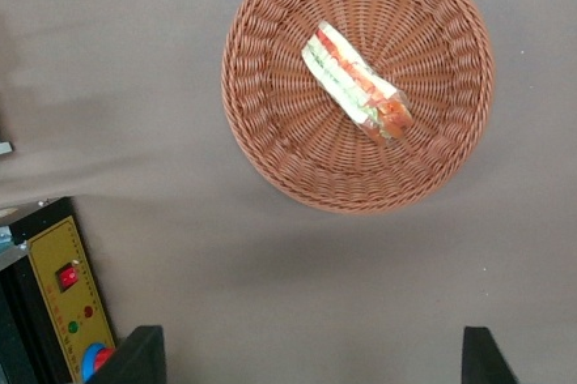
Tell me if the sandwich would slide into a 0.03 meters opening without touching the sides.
no
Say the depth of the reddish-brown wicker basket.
~0.595 meters
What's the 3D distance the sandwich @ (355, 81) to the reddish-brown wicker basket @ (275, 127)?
~0.140 meters
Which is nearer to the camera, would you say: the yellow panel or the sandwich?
the sandwich
